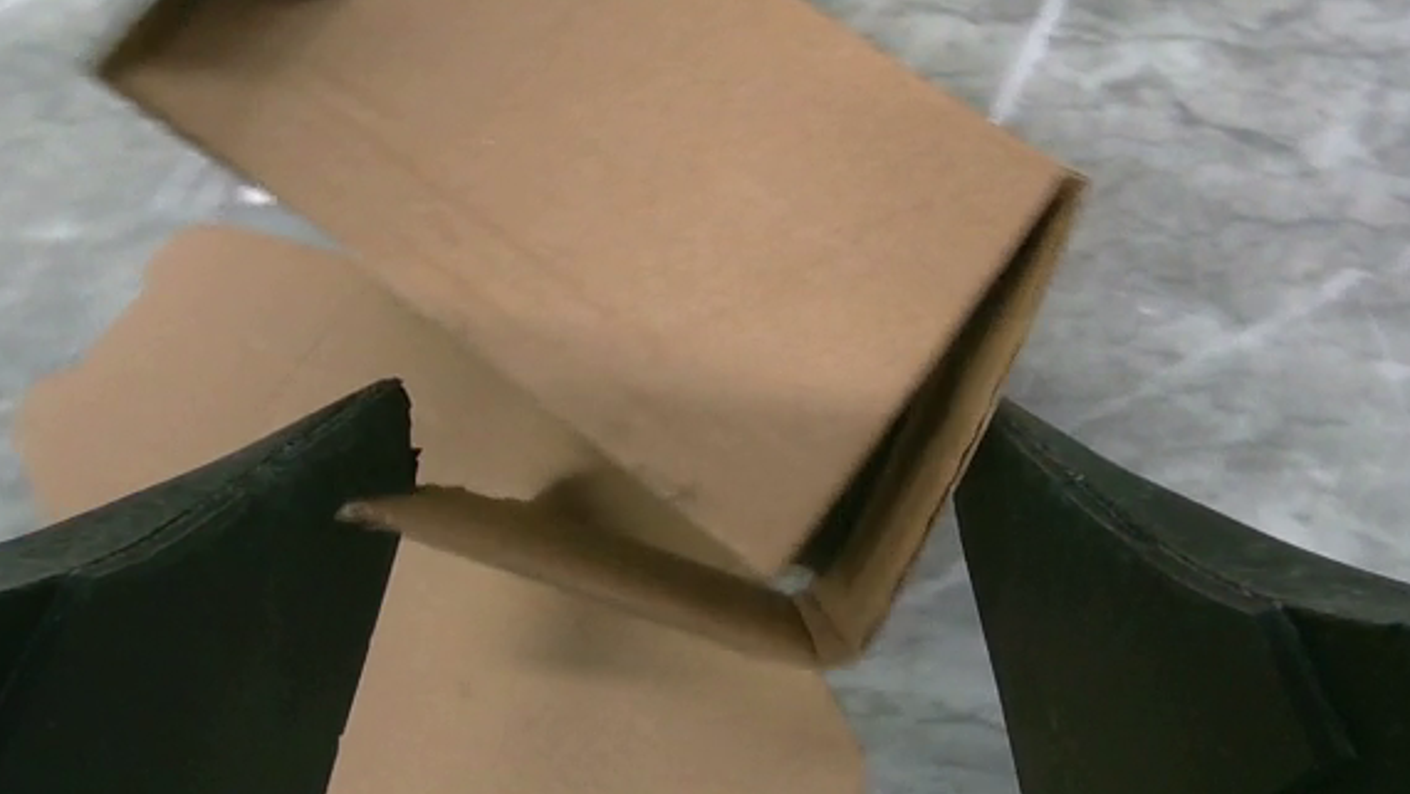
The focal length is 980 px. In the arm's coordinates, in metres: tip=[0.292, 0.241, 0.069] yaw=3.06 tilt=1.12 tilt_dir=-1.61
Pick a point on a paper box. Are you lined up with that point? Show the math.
Paper box: pixel (711, 231)
Spot straight below the gripper: (676, 409)
Error right in the picture ≈ 0.009 m
Error up in the picture ≈ 0.017 m
Picture right, in the arm's axes = (cos(yaw), sin(yaw)) = (cos(3.06), sin(3.06)) = (-0.997, 0.082)
Picture up, in the arm's axes = (-sin(yaw), cos(yaw)) = (-0.082, -0.997)
Move = error right * picture right + error up * picture up = 0.009 * (-0.997, 0.082) + 0.017 * (-0.082, -0.997) = (-0.010, -0.016) m
New position = tip + move = (0.292, 0.241) + (-0.010, -0.016) = (0.282, 0.225) m
Length of the move = sqrt((-0.010)^2 + (-0.016)^2) = 0.019 m
Lined up (within 0.02 m)? 0.019 < 0.02, so yes
